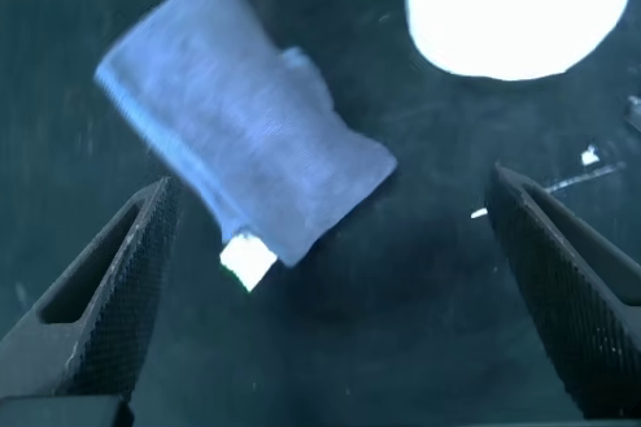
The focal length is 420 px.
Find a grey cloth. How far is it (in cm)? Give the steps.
Pixel: (222, 99)
Edges: (149, 14), (332, 225)
Size in pixels = sqrt((332 - 149)^2 + (225 - 14)^2) = 279 px
Real size: about 13.1 cm
Distance from the camera = focal length * real size / size in pixels = 420 * 13.1 / 279 = 19.7 cm
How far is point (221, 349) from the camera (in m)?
0.26
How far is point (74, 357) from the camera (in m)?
0.07
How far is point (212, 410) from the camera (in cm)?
26.8
